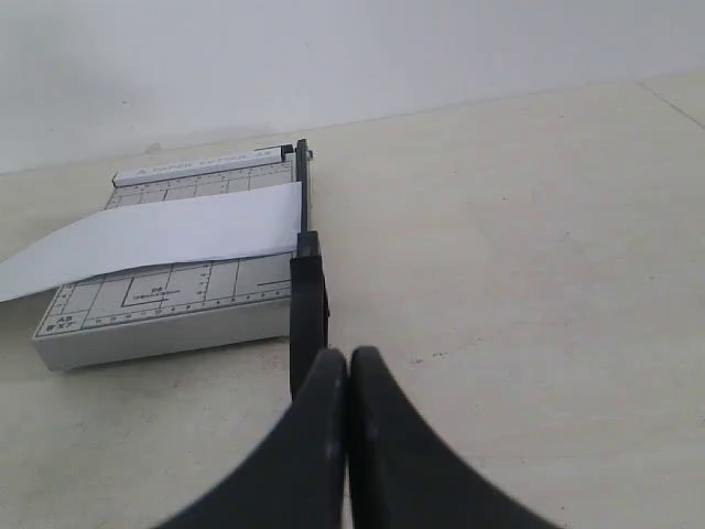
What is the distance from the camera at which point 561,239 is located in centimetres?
42.9

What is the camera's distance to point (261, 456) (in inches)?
2.98

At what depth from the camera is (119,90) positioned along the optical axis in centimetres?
64.4

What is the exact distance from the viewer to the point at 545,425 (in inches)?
11.85

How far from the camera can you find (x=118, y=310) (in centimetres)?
37.5

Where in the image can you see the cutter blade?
(307, 300)

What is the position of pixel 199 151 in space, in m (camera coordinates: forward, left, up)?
(0.674, 0.187, 0.113)

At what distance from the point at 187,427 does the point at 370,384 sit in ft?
0.895

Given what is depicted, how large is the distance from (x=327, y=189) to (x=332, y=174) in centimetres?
3.1

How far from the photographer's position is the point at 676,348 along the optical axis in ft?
1.080

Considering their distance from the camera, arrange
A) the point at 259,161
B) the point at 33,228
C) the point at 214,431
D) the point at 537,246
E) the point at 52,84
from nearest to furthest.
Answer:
1. the point at 214,431
2. the point at 537,246
3. the point at 259,161
4. the point at 33,228
5. the point at 52,84

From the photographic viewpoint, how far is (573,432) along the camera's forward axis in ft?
0.970

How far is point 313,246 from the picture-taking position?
1.195 feet

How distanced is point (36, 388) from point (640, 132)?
57.5 cm

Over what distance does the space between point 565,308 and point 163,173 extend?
0.376 meters

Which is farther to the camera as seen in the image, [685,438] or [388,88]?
[388,88]

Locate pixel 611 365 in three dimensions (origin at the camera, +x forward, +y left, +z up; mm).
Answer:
(327, -155, -73)

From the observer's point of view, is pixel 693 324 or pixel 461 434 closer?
pixel 461 434
